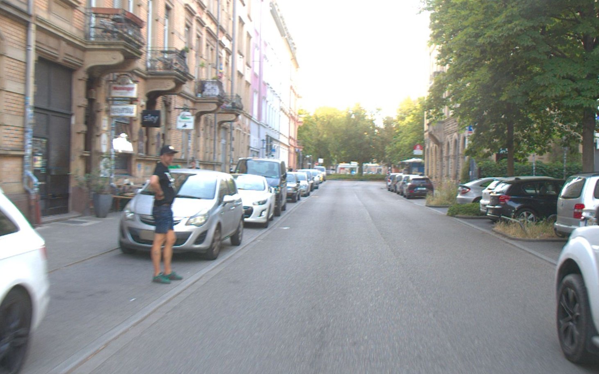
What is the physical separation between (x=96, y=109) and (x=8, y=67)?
538 centimetres

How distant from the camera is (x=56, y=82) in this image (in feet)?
53.0

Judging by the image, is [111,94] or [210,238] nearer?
[210,238]

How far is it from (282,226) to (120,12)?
24.1ft

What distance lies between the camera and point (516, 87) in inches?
790

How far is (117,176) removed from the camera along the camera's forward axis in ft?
67.9

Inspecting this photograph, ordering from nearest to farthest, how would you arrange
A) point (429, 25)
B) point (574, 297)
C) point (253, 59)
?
point (574, 297) → point (429, 25) → point (253, 59)

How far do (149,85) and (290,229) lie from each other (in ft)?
26.2

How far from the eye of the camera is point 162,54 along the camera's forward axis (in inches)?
907

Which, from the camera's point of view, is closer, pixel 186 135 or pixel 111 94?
pixel 111 94

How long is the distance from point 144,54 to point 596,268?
1929 centimetres

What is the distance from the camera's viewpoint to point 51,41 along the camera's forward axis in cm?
1516

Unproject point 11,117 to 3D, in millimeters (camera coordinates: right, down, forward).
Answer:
(-6006, -1380, 13514)

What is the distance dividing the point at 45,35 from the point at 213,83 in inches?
630

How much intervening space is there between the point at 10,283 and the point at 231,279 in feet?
17.2

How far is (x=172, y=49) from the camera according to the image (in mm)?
26519

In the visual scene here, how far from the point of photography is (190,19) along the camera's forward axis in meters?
29.2

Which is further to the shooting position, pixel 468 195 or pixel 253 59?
pixel 253 59

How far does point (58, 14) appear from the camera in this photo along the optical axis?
51.3 feet

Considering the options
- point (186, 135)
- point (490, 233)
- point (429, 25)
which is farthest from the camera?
point (186, 135)

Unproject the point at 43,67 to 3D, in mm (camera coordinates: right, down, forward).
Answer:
(-6076, -2713, 15396)

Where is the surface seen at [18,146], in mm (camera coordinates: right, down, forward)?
(-5997, -822, 13843)

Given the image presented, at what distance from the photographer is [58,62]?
15.8 meters
